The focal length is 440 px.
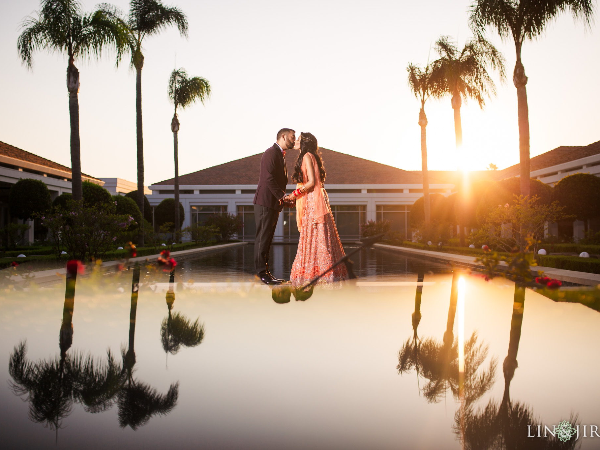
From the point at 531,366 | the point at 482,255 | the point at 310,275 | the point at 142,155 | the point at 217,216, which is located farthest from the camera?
the point at 217,216

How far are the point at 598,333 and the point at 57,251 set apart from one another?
13.0m

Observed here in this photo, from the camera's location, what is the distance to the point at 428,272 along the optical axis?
34.6ft

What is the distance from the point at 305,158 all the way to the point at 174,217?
2920cm

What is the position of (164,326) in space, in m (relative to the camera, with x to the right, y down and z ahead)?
(-1.24, 0.93, 4.04)

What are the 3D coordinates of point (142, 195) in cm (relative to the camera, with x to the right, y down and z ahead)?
(-709, -132, 1993)

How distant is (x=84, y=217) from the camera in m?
11.1

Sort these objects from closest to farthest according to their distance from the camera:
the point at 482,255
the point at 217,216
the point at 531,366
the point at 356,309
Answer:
1. the point at 531,366
2. the point at 356,309
3. the point at 482,255
4. the point at 217,216

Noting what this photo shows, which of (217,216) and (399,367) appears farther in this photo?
(217,216)

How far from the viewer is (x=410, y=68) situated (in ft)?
77.2

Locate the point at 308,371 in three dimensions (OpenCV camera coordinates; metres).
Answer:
(0.05, 0.92, 2.77)

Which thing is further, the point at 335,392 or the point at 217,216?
the point at 217,216

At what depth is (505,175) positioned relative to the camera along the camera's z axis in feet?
120

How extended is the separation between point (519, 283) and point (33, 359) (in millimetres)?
4891

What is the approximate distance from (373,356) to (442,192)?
128 feet

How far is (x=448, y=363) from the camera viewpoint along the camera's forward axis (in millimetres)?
2937

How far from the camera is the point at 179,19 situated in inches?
816

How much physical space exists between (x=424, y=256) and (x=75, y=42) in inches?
564

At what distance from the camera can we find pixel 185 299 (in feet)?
18.6

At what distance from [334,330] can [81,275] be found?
686cm

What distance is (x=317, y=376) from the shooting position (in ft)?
8.81

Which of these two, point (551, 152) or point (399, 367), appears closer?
point (399, 367)

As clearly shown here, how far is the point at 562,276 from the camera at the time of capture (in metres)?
8.95
